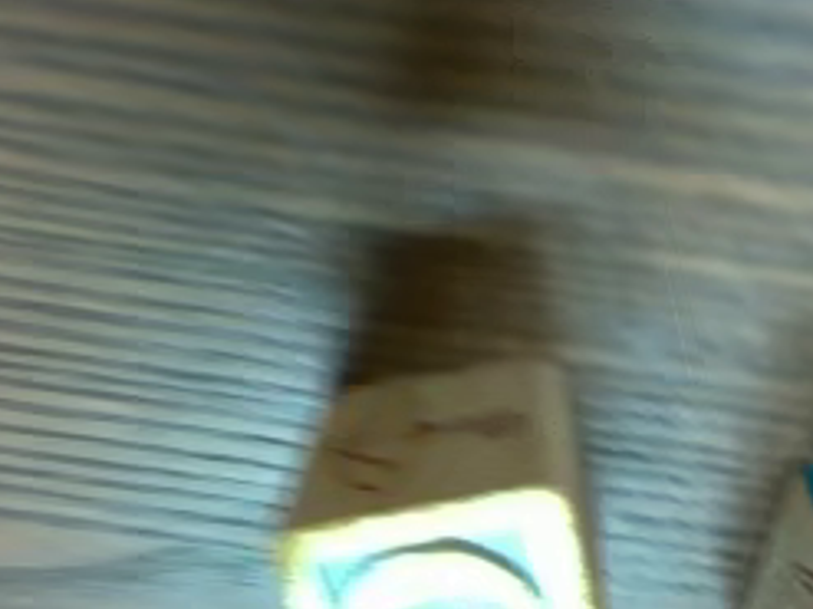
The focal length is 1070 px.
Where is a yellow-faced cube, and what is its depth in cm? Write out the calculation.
Position in the image: (436, 548)
Endpoints: (287, 582), (589, 533)
Span in pixels = √((589 - 287)² + (582 - 533)²) = 306 px
Actual span ≈ 3.0 cm
Distance = focal length · actual span / span in pixels = 1070 · 3.0 / 306 = 10.5 cm
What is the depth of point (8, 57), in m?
0.12
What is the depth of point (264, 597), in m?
0.14
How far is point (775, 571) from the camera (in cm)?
13.2
